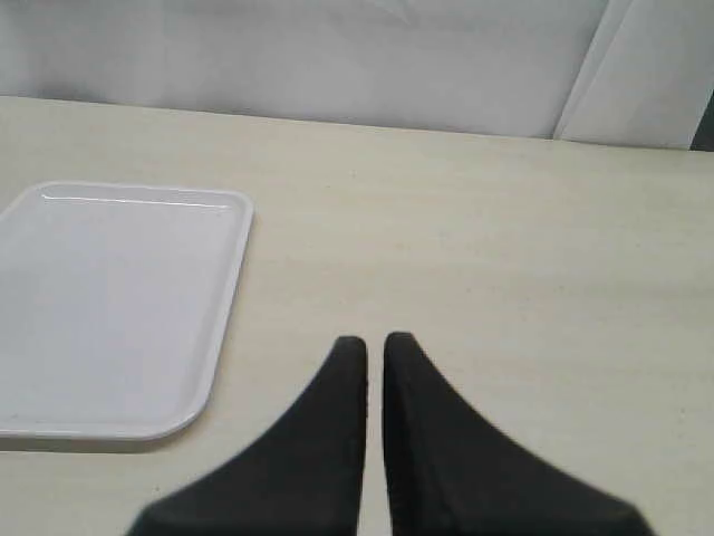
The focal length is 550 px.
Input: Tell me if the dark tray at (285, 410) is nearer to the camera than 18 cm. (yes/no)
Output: Can't see any dark tray
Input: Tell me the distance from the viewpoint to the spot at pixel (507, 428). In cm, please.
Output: Around 33.6 cm
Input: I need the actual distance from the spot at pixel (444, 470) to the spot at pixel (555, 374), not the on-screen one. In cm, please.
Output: Around 34.0 cm
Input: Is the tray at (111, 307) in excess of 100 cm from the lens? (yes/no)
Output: No
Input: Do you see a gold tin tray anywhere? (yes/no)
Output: No
